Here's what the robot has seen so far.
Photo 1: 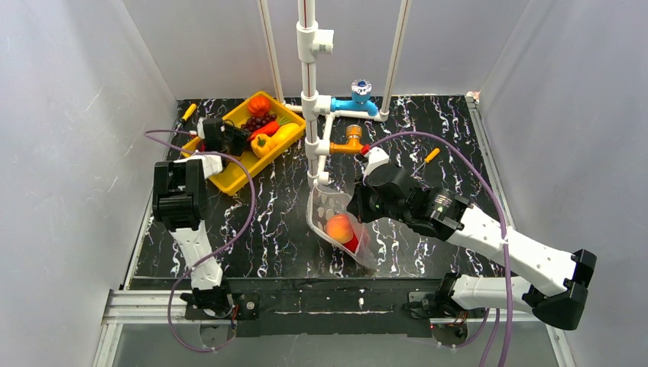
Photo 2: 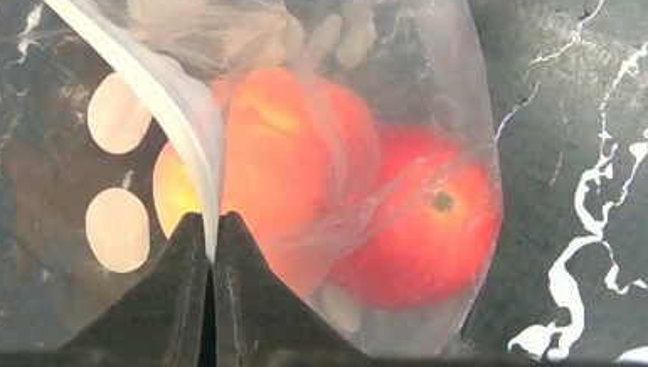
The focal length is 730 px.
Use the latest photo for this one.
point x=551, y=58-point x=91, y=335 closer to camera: point x=91, y=335
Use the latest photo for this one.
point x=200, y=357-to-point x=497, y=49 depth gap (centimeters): 26.6
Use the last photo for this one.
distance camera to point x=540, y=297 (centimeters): 35.5
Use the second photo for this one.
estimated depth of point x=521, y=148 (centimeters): 35.2
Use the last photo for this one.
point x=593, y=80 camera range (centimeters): 34.4
